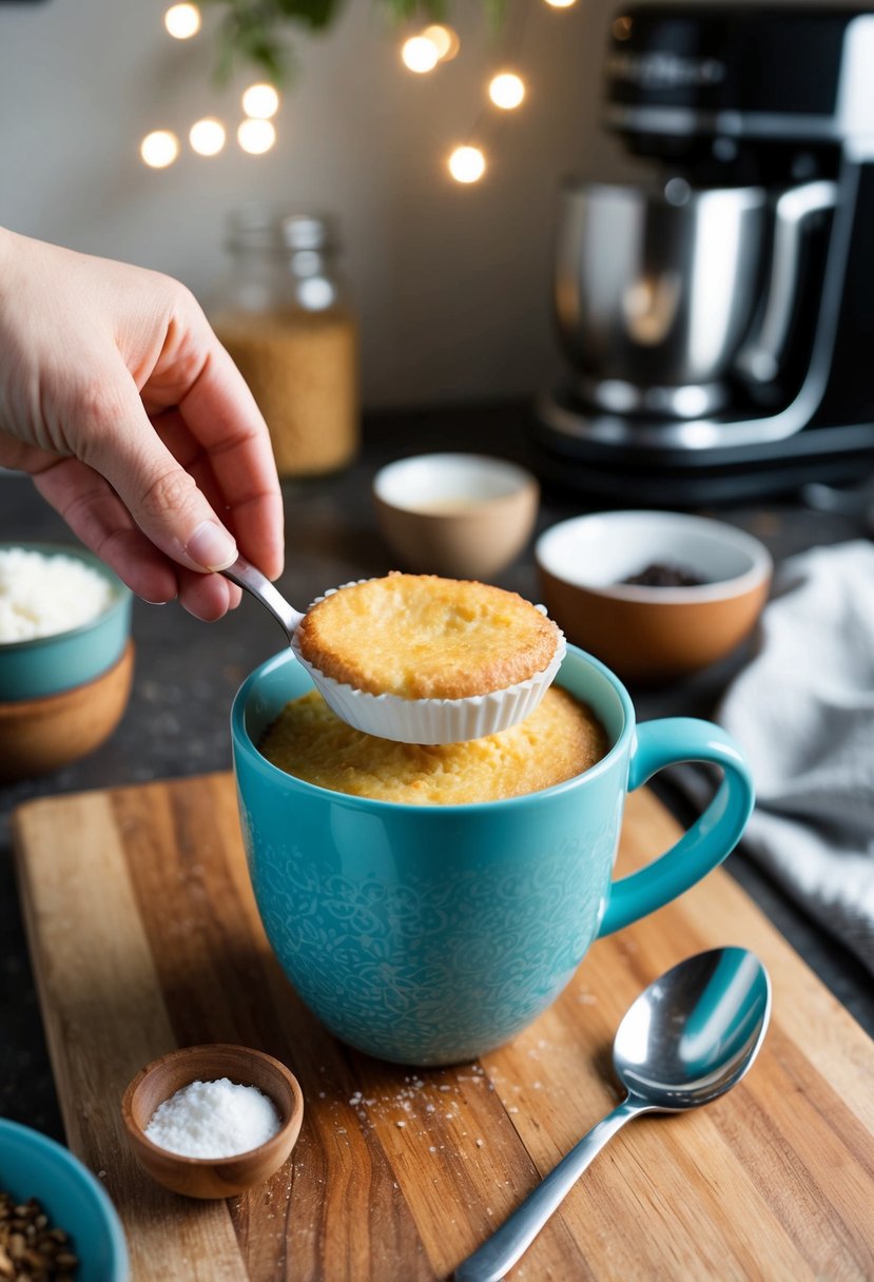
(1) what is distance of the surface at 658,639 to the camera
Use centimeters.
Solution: approx. 74.3cm
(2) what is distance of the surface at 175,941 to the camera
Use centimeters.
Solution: approx. 59.6cm
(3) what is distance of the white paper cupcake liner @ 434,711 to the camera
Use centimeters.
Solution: approx. 49.5cm
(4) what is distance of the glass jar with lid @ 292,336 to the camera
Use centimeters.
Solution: approx. 92.6cm
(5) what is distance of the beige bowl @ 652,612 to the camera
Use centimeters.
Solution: approx. 73.7cm
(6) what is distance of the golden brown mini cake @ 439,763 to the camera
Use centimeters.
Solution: approx. 51.4cm
